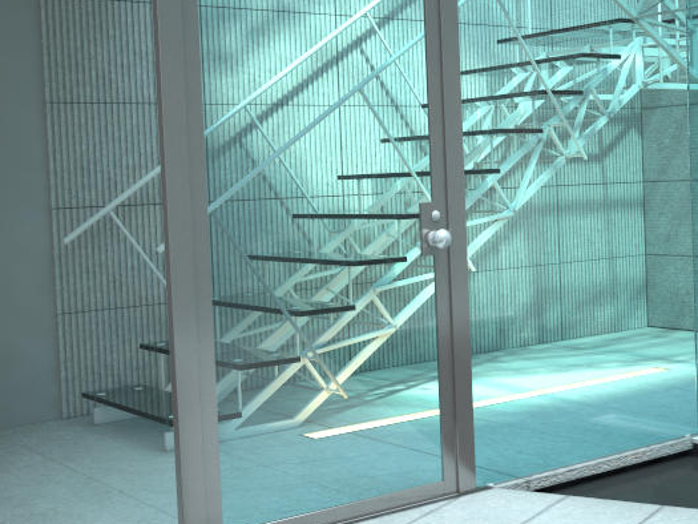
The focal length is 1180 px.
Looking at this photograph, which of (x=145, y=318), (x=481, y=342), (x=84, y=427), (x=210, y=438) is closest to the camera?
(x=210, y=438)

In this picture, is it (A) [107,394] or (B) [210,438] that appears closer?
(B) [210,438]

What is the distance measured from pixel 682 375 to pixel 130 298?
2.23 meters

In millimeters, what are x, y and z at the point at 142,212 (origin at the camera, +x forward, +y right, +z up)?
(4837, -818, 201)

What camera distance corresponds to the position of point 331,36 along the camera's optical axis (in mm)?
2975

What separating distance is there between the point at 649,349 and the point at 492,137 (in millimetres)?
906

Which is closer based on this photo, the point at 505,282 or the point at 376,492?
the point at 376,492

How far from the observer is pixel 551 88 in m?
3.38

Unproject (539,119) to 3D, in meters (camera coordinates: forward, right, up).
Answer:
(3.36, 0.55, 0.41)

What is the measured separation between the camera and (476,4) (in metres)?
3.22

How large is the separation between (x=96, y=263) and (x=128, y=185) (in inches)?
13.2

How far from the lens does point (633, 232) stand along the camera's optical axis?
3.58m

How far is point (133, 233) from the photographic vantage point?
481 cm

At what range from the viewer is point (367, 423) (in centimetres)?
307

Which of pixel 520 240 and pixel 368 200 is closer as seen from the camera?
pixel 368 200

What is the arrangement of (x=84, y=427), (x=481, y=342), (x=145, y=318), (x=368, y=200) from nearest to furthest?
(x=368, y=200), (x=481, y=342), (x=84, y=427), (x=145, y=318)

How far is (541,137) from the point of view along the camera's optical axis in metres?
3.36

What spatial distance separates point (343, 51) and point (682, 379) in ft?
5.24

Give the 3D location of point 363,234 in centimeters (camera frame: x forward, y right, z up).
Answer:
(305, 4, 7)

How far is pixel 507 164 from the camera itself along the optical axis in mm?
3296

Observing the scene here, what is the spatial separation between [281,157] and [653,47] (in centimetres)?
138

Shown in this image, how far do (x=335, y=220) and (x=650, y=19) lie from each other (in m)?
1.31

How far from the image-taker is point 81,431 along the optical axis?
4.43 metres
